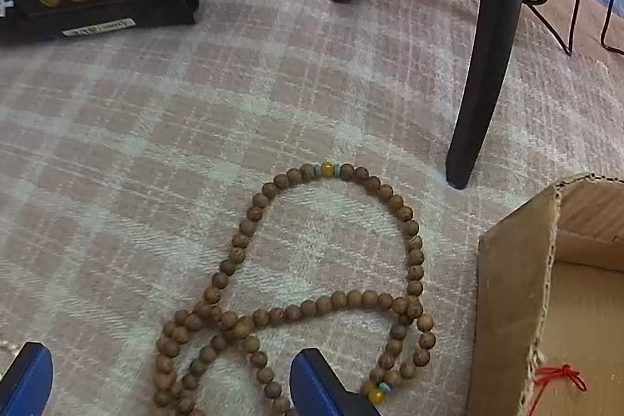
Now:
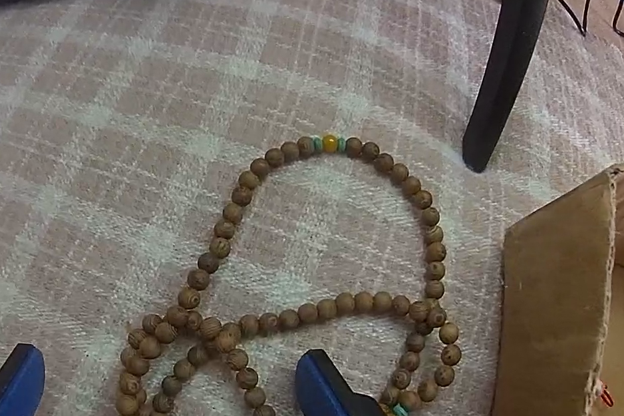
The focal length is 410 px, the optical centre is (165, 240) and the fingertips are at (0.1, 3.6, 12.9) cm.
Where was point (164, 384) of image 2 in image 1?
[191, 367]
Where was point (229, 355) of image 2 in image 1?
[244, 340]
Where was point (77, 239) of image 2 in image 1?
[119, 249]
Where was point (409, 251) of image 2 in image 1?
[393, 257]
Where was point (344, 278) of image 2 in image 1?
[339, 279]
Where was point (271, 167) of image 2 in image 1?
[279, 189]
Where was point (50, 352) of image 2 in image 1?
[95, 342]
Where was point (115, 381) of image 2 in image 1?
[151, 364]
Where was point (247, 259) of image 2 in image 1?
[258, 265]
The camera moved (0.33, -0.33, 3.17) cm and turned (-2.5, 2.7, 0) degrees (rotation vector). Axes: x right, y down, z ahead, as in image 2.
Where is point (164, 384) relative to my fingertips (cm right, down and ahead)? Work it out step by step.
Match in image 1: (191, 367)
Lens distortion: small
With the camera's turn undone = (191, 367) rotated by (2.5, -2.7, 0) degrees = (171, 347)
Shift in y = 347 − 384 = -37 px
Pixels from centre = 347 − 240 = 107 px
Depth = (focal length × move down − pixels from centre × move ahead) ÷ shift = (410 × (-0.33) − 107 × 3.17) ÷ (-37) = (-135.3 − 339.19) ÷ (-37) = -474.49 ÷ (-37) = 12.8 cm
Right of the camera ≈ 0.0 cm
Down from the camera ≈ 4.7 cm
Offset = (right, down, depth) − fingertips = (0.0, 4.7, 12.8) − (0.1, 3.6, 12.9) = (-0.1, 1.1, -0.1) cm
Would the fingertips close on that exact spot? yes
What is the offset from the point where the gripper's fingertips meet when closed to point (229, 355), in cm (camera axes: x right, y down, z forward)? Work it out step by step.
Match in image 1: (244, 340)
Lens distortion: small
With the camera's turn undone = (244, 340) rotated by (2.5, -2.7, 0) degrees = (223, 321)
Shift in y = 321 − 355 = -34 px
Pixels from centre = 321 − 240 = 81 px
Depth = (focal length × move down − pixels from centre × move ahead) ÷ shift = (410 × (-0.33) − 81 × 3.17) ÷ (-34) = (-135.3 − 256.77) ÷ (-34) = -392.07 ÷ (-34) = 11.5 cm
Right of the camera = (x − centre x) × depth ÷ focal length = (229 − 165) × 11.5 ÷ 410 = 1.8 cm
Down from the camera = (y − centre y) × depth ÷ focal length = (355 − 240) × 11.5 ÷ 410 = 3.2 cm
Offset = (right, down, depth) − fingertips = (1.8, 3.2, 11.5) − (0.1, 3.6, 12.9) = (1.7, -0.4, -1.4) cm
Would the fingertips close on that exact spot? yes
